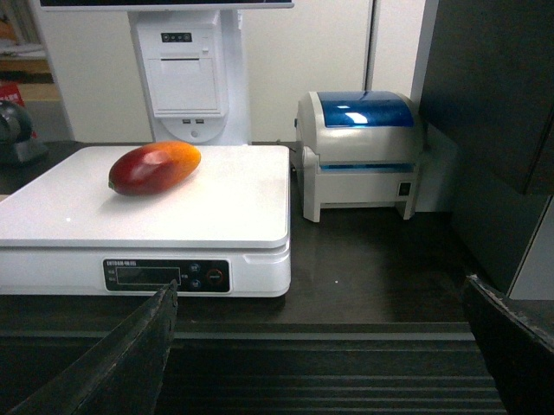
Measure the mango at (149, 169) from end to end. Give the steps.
Physical size ~ 12.1 cm
Edges: (108, 184), (200, 153)
Size in pixels = sqrt((200 - 108)**2 + (184 - 153)**2) = 97 px
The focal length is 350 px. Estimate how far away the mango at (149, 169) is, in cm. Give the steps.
Depth = focal length * physical size / size in pixels = 350 * 12.1 / 97 = 43.7 cm
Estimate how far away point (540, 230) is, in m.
0.341
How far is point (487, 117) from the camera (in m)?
0.321
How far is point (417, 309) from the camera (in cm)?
38.6
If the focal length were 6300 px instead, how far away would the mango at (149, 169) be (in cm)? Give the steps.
Depth = focal length * physical size / size in pixels = 6300 * 12.1 / 97 = 785.9 cm
